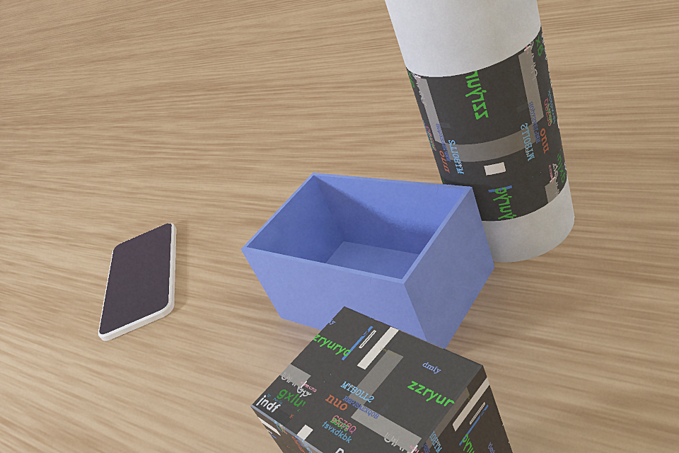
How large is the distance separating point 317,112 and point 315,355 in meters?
0.541

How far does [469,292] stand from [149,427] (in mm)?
251

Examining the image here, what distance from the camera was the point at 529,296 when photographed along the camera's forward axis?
43.4cm

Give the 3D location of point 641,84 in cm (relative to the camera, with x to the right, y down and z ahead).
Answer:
(27.8, -13.0, 58.3)

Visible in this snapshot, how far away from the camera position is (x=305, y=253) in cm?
51.6

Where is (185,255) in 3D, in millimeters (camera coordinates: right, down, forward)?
(-153, 29, 632)

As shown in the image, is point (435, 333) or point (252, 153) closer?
point (435, 333)

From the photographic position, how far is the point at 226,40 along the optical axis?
1159 mm

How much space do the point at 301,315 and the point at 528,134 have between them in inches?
8.29

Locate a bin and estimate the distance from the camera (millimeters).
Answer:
(375, 244), 529 millimeters

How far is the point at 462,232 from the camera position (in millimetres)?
422

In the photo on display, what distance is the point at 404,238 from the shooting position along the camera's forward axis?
500 mm

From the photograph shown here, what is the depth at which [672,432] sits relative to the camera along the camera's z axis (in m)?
0.329

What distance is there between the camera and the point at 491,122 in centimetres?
39.6

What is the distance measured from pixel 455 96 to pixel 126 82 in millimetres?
933

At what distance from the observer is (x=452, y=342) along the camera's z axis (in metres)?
0.426

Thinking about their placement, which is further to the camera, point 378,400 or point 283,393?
point 283,393

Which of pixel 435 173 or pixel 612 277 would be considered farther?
pixel 435 173
